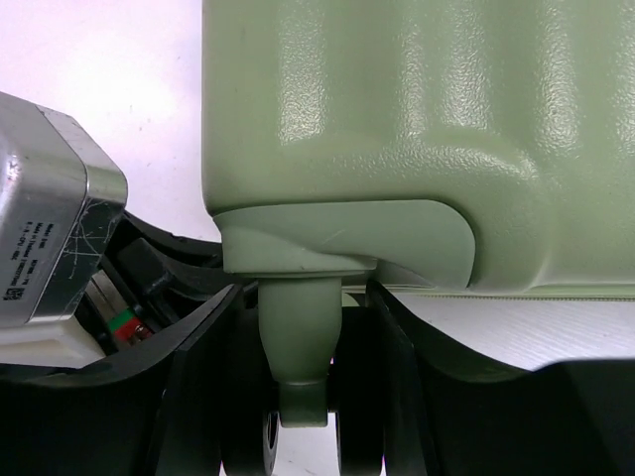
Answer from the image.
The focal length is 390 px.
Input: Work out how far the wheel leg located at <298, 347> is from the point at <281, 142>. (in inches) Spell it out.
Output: two inches
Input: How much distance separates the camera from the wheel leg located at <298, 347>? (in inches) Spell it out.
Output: four inches
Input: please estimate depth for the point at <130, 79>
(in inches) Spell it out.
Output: sixteen inches
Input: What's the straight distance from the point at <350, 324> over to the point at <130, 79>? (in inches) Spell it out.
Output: sixteen inches
